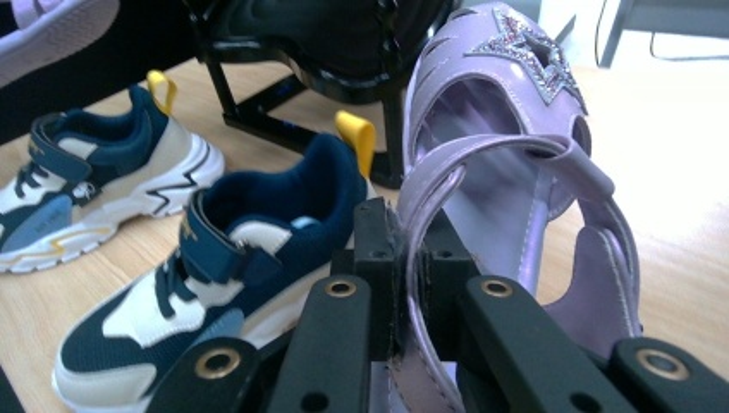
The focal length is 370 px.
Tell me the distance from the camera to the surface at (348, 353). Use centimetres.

5.5 centimetres

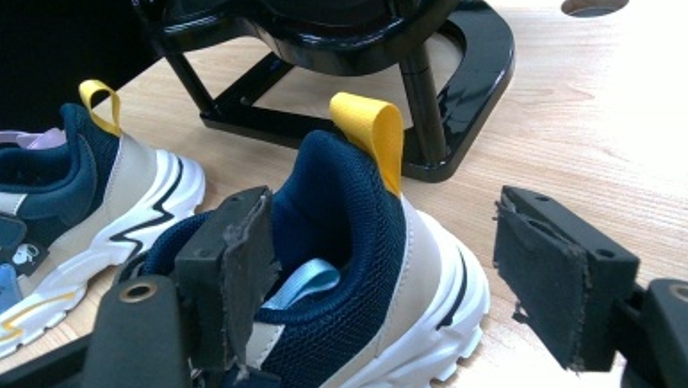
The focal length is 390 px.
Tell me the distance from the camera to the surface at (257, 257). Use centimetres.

8.8 centimetres

